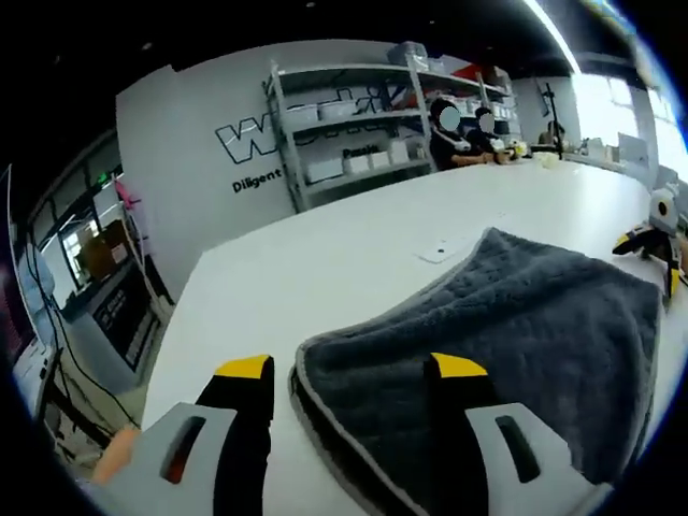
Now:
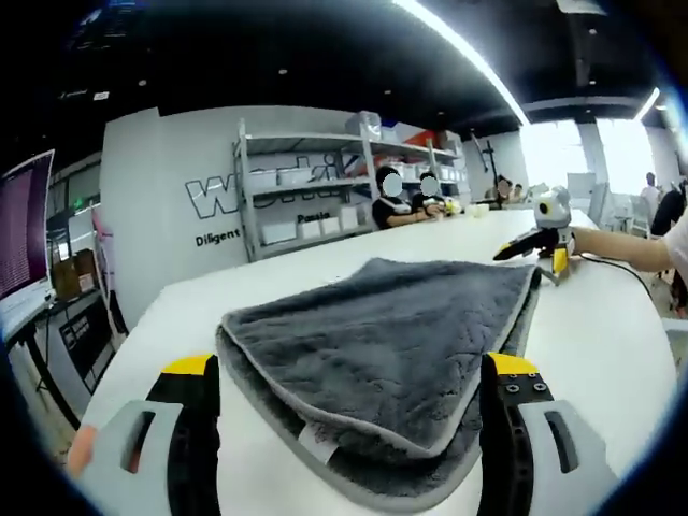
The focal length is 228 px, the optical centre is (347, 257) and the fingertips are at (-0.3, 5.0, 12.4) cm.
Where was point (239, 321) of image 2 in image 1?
[322, 366]
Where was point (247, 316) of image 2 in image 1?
[336, 355]
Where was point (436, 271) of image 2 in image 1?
[581, 273]
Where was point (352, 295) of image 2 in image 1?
[499, 315]
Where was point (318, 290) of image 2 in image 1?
[450, 306]
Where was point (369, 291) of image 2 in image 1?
[517, 308]
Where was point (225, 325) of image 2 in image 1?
[300, 369]
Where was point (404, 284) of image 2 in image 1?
[554, 295]
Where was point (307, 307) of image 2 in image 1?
[442, 342]
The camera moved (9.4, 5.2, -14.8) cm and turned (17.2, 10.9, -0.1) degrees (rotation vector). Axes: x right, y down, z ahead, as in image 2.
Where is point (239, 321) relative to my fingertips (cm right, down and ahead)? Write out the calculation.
In image 1: (322, 366)
Lens distortion: noticeable, but triangulation still works here
Without the rotation = (322, 366) rotated by (-17.2, -10.9, 0.1) degrees = (264, 476)
Disparity in y = 476 - 321 = 155 px
Pixels from centre = 476 - 257 = 219 px
Depth = (focal length · move down - pixels from centre · move ahead) / disparity = (228 · 5.2 - 219 · (-14.8)) / 155 = (1185.6 - (-3241.2)) / 155 = 4426.8 / 155 = 28.6 cm
Right of the camera ≈ -15.3 cm
Down from the camera ≈ 9.1 cm
Offset = (right, down, depth) - fingertips = (-15.3, 9.1, 28.6) - (-0.3, 5.0, 12.4) = (-15.0, 4.1, 16.2) cm
Would closing now pinch that exact spot? no
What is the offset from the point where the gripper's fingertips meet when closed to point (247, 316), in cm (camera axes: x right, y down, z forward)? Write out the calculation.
In image 1: (336, 355)
Lens distortion: small
Without the rotation = (336, 355) rotated by (-17.2, -10.9, 0.1) degrees = (284, 457)
Disparity in y = 457 - 316 = 141 px
Pixels from centre = 457 - 257 = 200 px
Depth = (focal length · move down - pixels from centre · move ahead) / disparity = (228 · 5.2 - 200 · (-14.8)) / 141 = (1185.6 - (-2960)) / 141 = 4145.6 / 141 = 29.4 cm
Right of the camera ≈ -14.2 cm
Down from the camera ≈ 8.4 cm
Offset = (right, down, depth) - fingertips = (-14.2, 8.4, 29.4) - (-0.3, 5.0, 12.4) = (-13.9, 3.4, 17.0) cm
Would closing now pinch that exact spot? no
